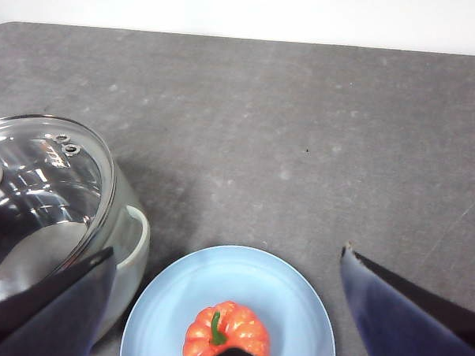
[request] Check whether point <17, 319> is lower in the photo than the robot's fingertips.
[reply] yes
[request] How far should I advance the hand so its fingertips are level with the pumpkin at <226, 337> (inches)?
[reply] 5 in
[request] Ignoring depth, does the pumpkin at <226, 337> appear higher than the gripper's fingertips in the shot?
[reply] no
